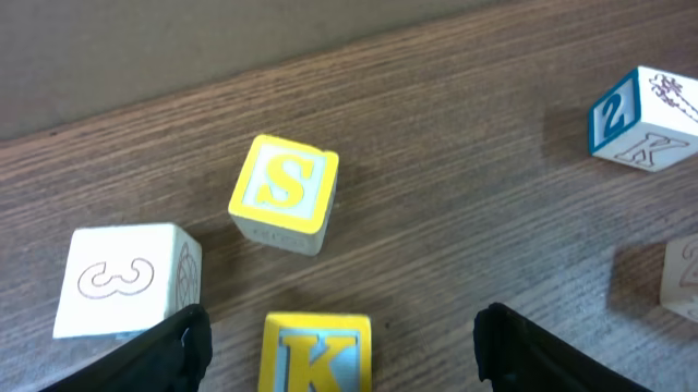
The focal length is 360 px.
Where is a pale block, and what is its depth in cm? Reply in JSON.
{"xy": [132, 281], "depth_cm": 10.2}
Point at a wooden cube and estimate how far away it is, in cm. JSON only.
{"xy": [281, 199], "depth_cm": 11.4}
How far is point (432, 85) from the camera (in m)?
0.177
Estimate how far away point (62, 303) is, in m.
0.098
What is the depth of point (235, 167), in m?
0.151
